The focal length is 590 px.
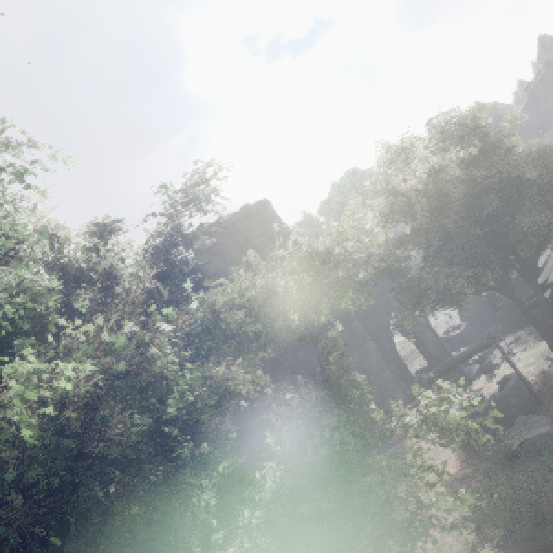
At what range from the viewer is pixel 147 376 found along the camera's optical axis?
3.60 metres

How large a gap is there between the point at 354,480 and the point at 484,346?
36.9ft

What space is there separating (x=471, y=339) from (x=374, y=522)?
97.9 feet

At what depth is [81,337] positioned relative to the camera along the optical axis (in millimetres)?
5954

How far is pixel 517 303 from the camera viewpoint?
16.7 m

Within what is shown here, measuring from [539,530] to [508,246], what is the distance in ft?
29.7

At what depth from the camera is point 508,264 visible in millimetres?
17430

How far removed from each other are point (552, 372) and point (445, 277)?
12.2 feet

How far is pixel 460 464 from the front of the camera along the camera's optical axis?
1290cm

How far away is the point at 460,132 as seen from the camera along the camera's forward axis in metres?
16.7

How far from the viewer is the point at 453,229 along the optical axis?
15303 millimetres

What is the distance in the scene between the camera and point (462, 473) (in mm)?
11846

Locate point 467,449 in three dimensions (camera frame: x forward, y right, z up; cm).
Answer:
(1331, 456, -417)

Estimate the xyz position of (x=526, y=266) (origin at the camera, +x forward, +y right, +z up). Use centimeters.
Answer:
(1680, 721, 15)

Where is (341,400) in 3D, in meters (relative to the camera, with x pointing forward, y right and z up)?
(4.41, 0.51, -0.98)

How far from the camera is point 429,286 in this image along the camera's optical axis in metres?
15.2

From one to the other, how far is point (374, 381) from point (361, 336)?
1.81 m
